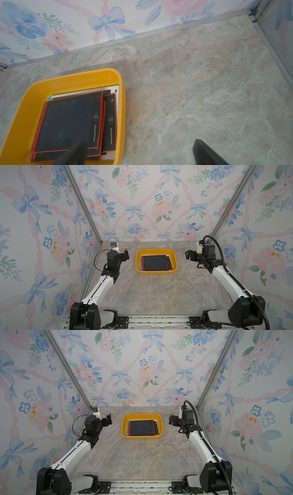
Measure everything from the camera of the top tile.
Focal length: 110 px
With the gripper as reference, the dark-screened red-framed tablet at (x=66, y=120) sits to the left.
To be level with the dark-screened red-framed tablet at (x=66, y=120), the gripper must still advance 19.4 cm.
